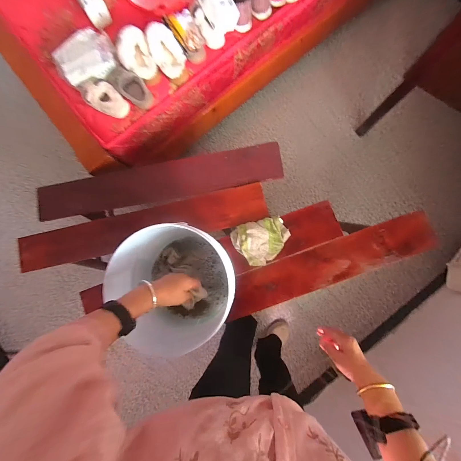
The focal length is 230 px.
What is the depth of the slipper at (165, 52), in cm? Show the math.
Opposite edges: (149, 23), (184, 81)
Real size parallel to the image plane ≈ 26.5 cm
Size in pixels = √((184 − 149)² + (81 − 23)²) = 68 px
Depth = focal length × real size ÷ size in pixels = 230 × 26.5 ÷ 68 = 89.6 cm
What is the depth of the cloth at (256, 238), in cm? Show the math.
Opposite edges: (236, 251), (283, 221)
Real size parallel to the image plane ≈ 20.5 cm
Size in pixels = √((283 − 236)² + (251 − 221)²) = 56 px
Depth = focal length × real size ÷ size in pixels = 230 × 20.5 ÷ 56 = 84.2 cm
